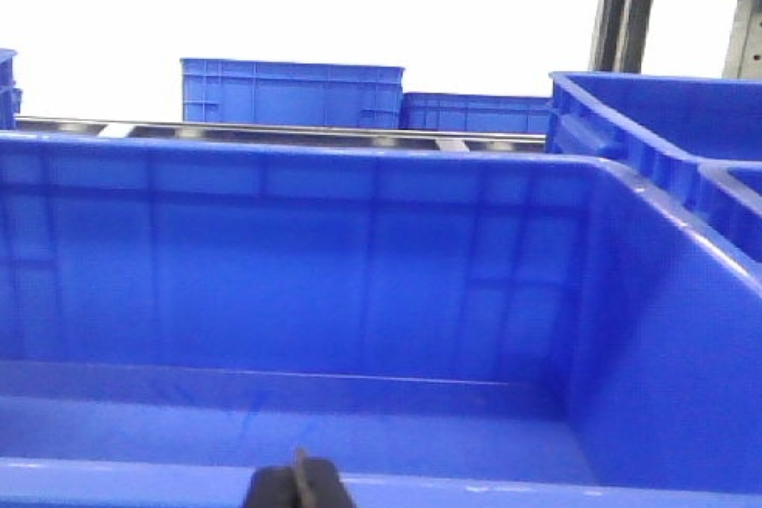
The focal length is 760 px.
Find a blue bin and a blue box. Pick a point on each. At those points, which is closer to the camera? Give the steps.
Blue bin: pixel (225, 90), depth ≈ 149.7 cm
Blue box: pixel (428, 112), depth ≈ 180.3 cm
Comparison: 149.7 < 180.3
Answer: blue bin
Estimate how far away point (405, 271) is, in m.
0.493
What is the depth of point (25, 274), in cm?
49.9
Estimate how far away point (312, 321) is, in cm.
51.0
